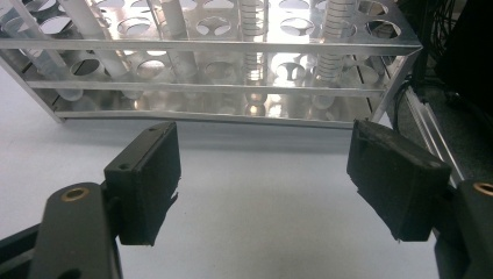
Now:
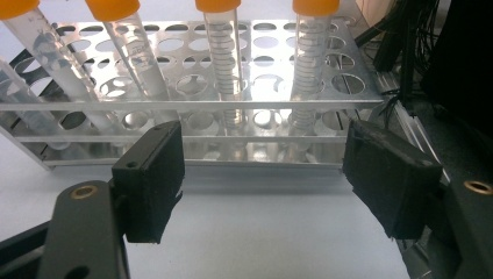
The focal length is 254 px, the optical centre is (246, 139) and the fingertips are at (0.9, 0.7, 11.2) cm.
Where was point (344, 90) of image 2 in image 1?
[378, 36]
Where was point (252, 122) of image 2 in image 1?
[273, 73]
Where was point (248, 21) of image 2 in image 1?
out of view
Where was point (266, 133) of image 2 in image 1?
[288, 84]
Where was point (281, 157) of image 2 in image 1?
[301, 113]
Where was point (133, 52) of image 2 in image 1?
out of view
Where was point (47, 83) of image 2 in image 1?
[64, 24]
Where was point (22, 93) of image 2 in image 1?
[32, 30]
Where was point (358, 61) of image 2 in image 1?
[392, 8]
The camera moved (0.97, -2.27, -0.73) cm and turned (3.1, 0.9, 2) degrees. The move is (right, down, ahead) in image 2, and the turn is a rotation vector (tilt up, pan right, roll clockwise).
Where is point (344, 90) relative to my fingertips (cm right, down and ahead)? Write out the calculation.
Match in image 1: (378, 36)
Lens distortion: small
Corrected for the turn = (378, 36) rotated by (-3.1, -0.9, -2) degrees = (367, 48)
Parallax in y = 48 - 90 = -42 px
Pixels from centre = 48 - 139 = -91 px
Depth = (focal length * move down - pixels from centre * move ahead) / parallax = (254 * (-2.27) - (-91) * (-0.73)) / (-42) = (-576.58 - 66.43) / (-42) = -643.01 / (-42) = 15.3 cm
Right of the camera = (x - centre x) * depth / focal length = (344 - 246) * 15.3 / 254 = 5.9 cm
Down from the camera = (y - centre y) * depth / focal length = (90 - 139) * 15.3 / 254 = -3.0 cm
From the fingertips = (right, down, depth) - fingertips = (5.9, -3.0, 15.3) - (0.9, 0.7, 11.2) = (5.0, -3.7, 4.1) cm
Between the fingers? no
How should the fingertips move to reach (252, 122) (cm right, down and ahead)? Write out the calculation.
Match in image 1: (273, 73)
Lens distortion: small
Corrected for the turn = (273, 73) rotated by (-3.1, -0.9, -2) degrees = (267, 87)
Parallax in y = 87 - 122 = -35 px
Pixels from centre = 87 - 139 = -52 px
Depth = (focal length * move down - pixels from centre * move ahead) / parallax = (254 * (-2.27) - (-52) * (-0.73)) / (-35) = (-576.58 - 37.96) / (-35) = -614.54 / (-35) = 17.6 cm
Right of the camera = (x - centre x) * depth / focal length = (252 - 246) * 17.6 / 254 = 0.4 cm
Down from the camera = (y - centre y) * depth / focal length = (122 - 139) * 17.6 / 254 = -1.2 cm
From the fingertips = (right, down, depth) - fingertips = (0.4, -1.2, 17.6) - (0.9, 0.7, 11.2) = (-0.5, -1.9, 6.4) cm
Between the fingers? no
